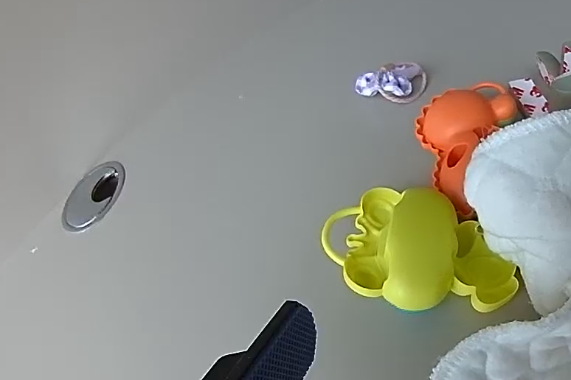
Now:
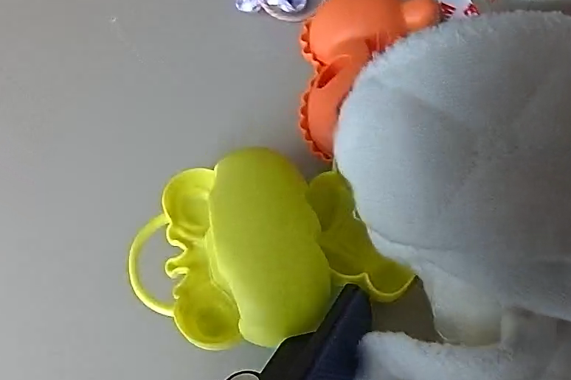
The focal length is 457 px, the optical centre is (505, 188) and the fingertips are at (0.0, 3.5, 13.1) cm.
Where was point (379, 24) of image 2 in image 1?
[478, 118]
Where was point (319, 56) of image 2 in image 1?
[436, 144]
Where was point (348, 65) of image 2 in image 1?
[467, 150]
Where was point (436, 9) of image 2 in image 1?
[513, 101]
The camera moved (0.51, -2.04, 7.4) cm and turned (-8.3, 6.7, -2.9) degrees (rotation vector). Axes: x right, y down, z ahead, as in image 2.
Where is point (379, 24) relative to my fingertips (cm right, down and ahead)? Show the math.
In image 1: (478, 118)
Lens distortion: too large to triangulate
Depth by eye ≈ 14.4 cm
Right of the camera ≈ -4.3 cm
Down from the camera ≈ -5.6 cm
From the fingertips = (right, down, depth) - fingertips = (-4.3, -5.6, 14.4) - (0.0, 3.5, 13.1) = (-4.3, -9.1, 1.3) cm
Between the fingers? no
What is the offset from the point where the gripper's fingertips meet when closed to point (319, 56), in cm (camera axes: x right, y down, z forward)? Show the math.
In image 1: (436, 144)
Lens distortion: too large to triangulate
Depth by eye ≈ 14.4 cm
Right of the camera ≈ -6.5 cm
Down from the camera ≈ -4.6 cm
From the fingertips = (right, down, depth) - fingertips = (-6.5, -4.6, 14.4) - (0.0, 3.5, 13.1) = (-6.5, -8.1, 1.3) cm
Between the fingers? no
